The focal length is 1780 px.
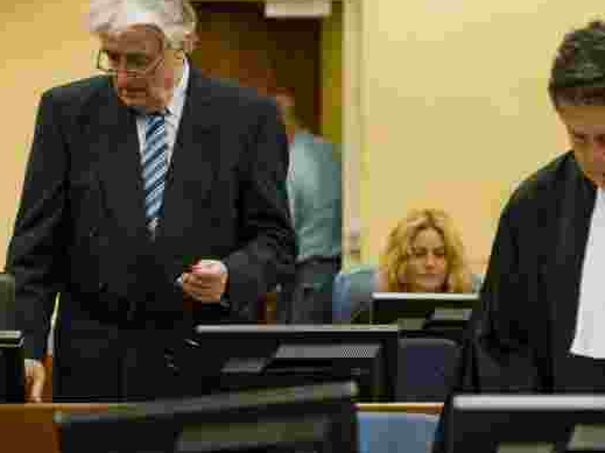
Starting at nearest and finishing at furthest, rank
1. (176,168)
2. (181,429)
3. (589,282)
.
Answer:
(181,429) < (589,282) < (176,168)

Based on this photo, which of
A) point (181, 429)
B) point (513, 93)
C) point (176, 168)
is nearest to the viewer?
point (181, 429)

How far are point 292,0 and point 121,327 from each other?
4.58 meters

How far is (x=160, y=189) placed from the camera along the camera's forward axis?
14.3ft

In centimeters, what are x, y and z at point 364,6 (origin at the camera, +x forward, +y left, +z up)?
(858, -30, 106)

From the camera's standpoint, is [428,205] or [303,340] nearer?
[303,340]

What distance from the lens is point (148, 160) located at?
4.39 meters

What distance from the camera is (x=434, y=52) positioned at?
28.1 feet

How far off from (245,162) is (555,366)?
1.38 metres

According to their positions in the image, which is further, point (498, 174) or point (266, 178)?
point (498, 174)

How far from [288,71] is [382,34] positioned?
119 centimetres

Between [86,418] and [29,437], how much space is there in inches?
52.2

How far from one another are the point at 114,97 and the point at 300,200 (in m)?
4.38

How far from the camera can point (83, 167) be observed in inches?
172

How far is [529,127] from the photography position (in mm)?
8626

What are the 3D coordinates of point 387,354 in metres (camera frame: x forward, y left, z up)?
(3.78, -0.18, -0.27)

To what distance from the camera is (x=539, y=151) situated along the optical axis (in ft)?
28.3

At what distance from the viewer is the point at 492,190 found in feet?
28.4

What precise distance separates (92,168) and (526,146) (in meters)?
4.56

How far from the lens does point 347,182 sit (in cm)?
876

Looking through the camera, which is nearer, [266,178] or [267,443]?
[267,443]

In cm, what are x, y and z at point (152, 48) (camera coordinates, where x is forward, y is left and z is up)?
(423, 36, 42)

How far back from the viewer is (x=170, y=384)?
4.30 m
